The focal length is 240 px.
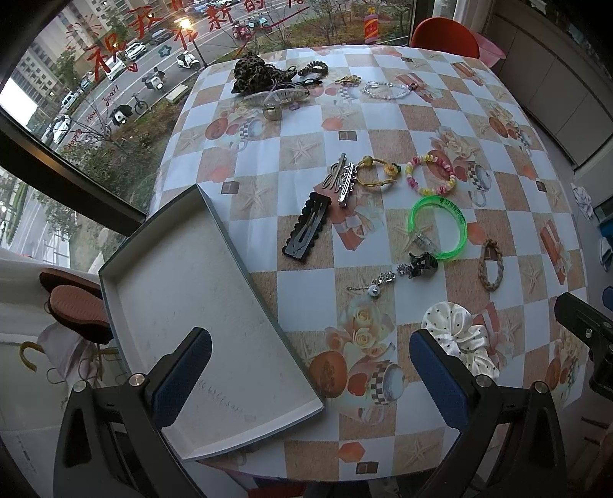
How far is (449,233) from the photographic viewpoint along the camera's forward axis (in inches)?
9.82

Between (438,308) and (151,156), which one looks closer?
(438,308)

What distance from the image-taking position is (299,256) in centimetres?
25.8

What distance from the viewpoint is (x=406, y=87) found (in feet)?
1.033

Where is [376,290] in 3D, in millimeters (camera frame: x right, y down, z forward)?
(71, 30, 240)

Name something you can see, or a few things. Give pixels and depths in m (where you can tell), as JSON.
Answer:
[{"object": "empty grey tray", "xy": [184, 284], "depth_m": 0.266}, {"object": "white dotted scrunchie", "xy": [459, 337], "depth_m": 0.204}, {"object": "braided brown band", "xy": [491, 269]}, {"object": "bead bracelet", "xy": [431, 174]}, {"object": "red chair", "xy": [444, 36]}, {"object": "leopard scrunchie", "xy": [254, 72], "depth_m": 0.317}]

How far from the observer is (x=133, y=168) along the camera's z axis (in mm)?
1287

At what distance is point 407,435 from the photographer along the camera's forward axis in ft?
0.654

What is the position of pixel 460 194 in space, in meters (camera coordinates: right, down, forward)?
(0.202, -0.090, 0.259)

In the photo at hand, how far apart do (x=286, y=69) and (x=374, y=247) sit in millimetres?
408

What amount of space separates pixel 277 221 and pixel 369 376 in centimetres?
20.5

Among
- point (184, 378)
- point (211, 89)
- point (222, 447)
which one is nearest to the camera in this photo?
point (184, 378)

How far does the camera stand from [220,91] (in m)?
0.360

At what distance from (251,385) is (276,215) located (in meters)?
0.201

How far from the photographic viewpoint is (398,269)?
0.245 m

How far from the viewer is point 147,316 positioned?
262 mm

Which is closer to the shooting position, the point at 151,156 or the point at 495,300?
the point at 495,300

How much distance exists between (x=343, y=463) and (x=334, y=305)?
0.641 ft
